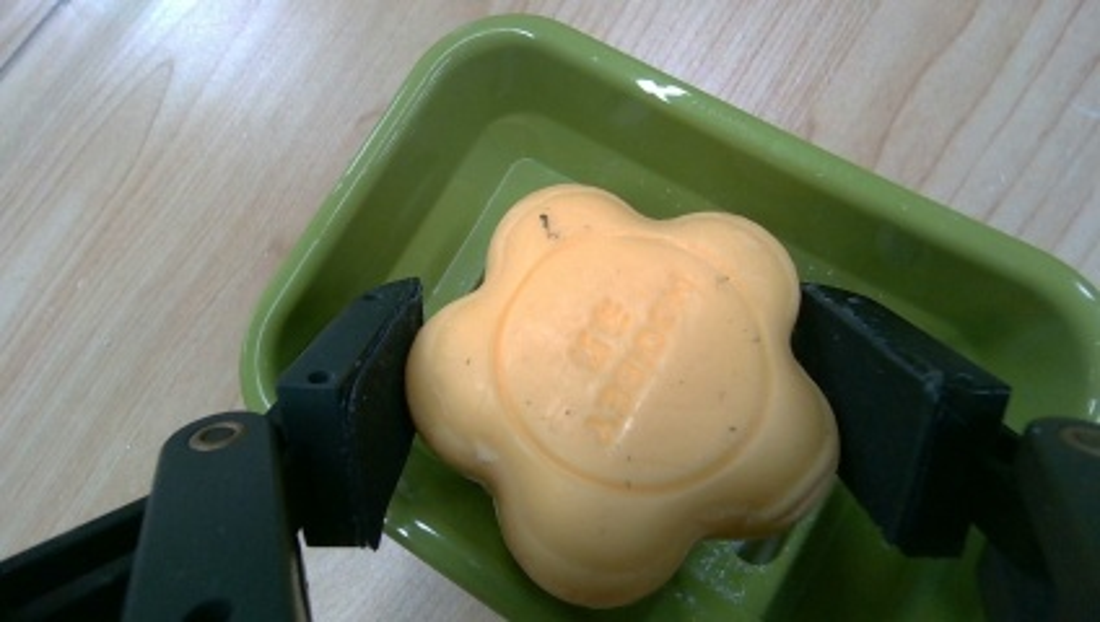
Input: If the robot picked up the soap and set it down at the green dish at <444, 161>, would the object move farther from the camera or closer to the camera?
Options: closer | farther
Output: farther
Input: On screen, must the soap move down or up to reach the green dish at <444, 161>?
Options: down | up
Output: up
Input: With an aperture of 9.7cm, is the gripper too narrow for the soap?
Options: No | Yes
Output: No
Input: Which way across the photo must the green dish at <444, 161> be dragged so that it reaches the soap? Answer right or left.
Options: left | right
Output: right
